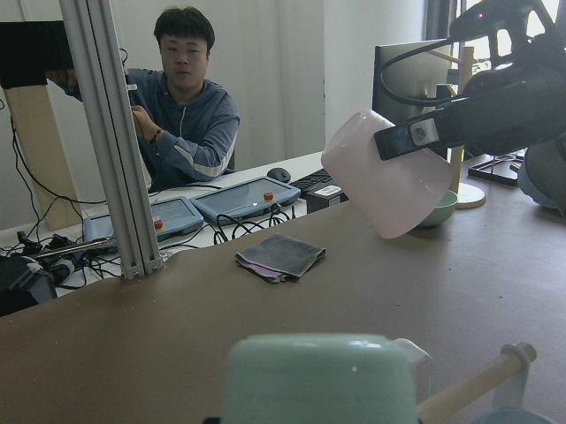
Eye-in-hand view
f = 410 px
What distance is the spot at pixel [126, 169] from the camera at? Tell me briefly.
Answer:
About 647 millimetres.
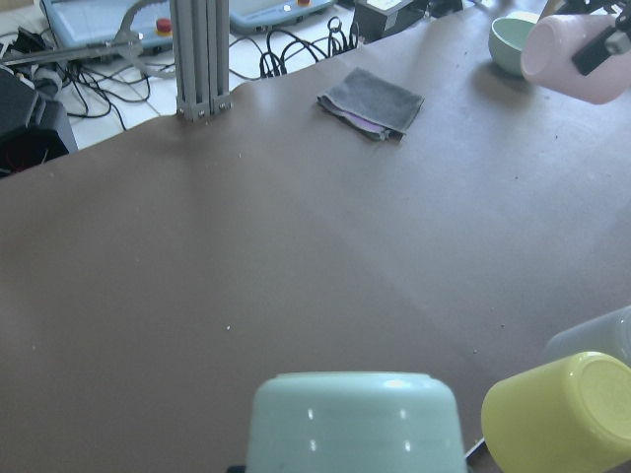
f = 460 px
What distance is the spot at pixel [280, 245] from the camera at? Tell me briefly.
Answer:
About 499 millimetres.
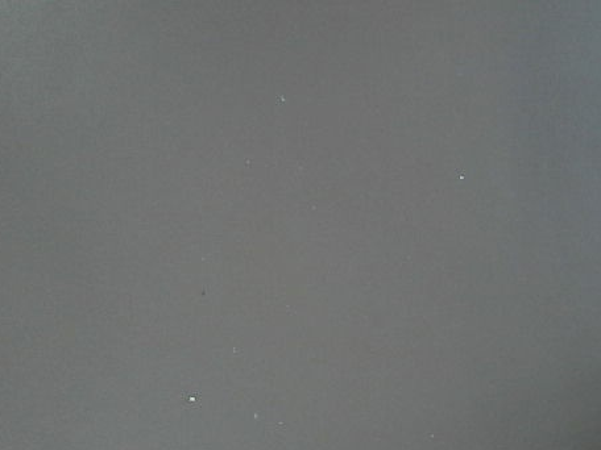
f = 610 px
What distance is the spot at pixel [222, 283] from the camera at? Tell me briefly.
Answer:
About 364 millimetres.
